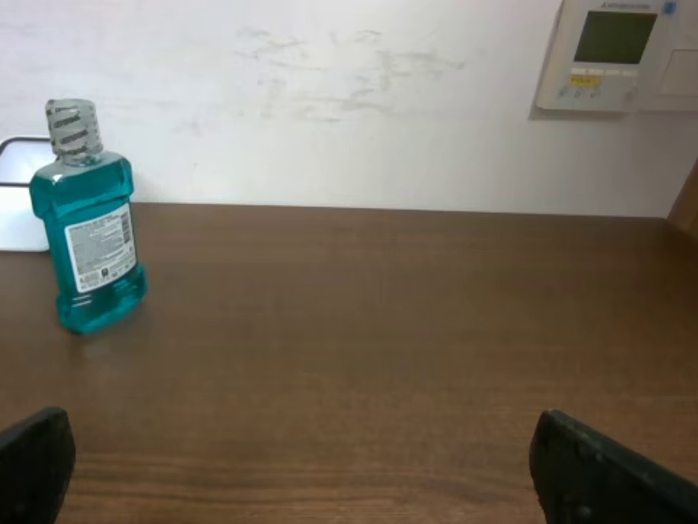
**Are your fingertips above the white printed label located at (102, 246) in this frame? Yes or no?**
no

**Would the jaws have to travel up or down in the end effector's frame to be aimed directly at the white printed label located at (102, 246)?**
down

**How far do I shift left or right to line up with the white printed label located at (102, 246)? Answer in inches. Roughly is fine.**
left: 6

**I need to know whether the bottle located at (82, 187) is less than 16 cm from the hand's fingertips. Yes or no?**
no

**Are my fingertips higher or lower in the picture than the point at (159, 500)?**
higher

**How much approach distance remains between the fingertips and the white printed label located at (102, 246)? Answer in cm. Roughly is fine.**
26

